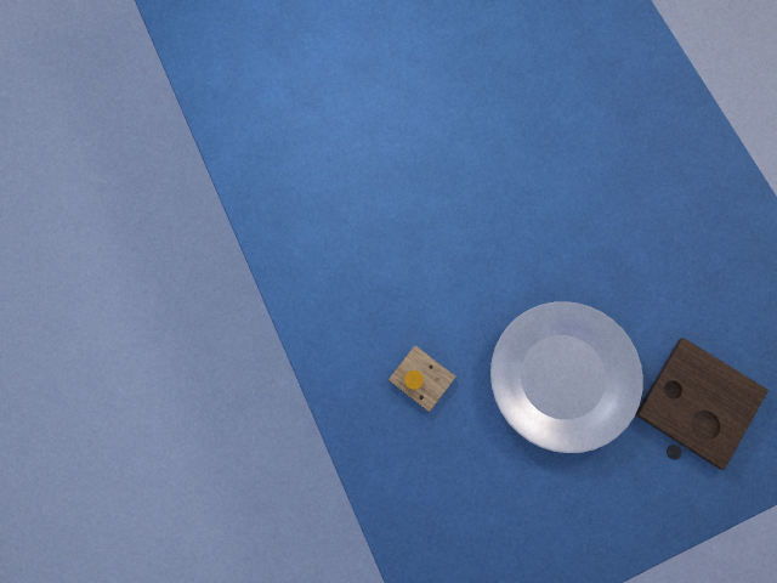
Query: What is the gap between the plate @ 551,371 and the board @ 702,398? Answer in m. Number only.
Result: 0.011
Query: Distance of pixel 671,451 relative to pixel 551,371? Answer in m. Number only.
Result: 0.193
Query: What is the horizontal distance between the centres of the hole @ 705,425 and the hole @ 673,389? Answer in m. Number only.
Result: 0.062
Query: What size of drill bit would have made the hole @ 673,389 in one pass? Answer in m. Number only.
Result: 0.025
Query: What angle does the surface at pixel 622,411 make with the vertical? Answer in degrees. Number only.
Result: 61
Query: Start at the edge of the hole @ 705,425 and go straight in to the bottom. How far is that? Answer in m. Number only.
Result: 0.009
